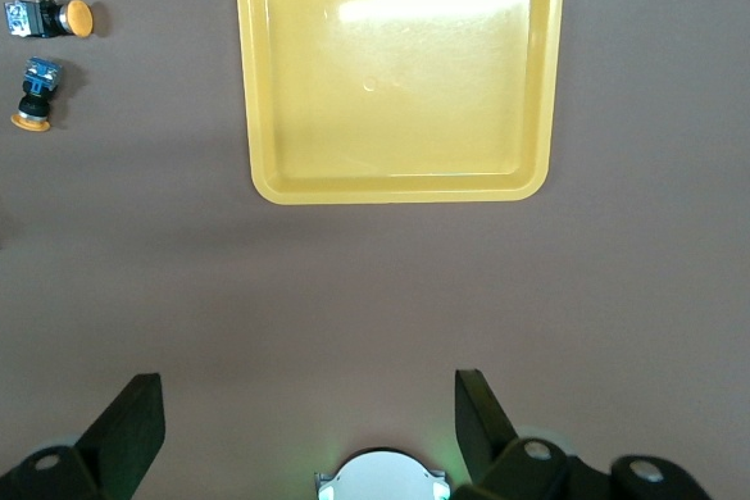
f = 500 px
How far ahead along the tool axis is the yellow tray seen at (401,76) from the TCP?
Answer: Estimated 0.410 m.
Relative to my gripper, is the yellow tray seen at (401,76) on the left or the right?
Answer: Looks like right.
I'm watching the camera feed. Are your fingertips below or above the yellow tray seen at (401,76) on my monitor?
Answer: The fingertips appear below the yellow tray seen at (401,76) in the frame.
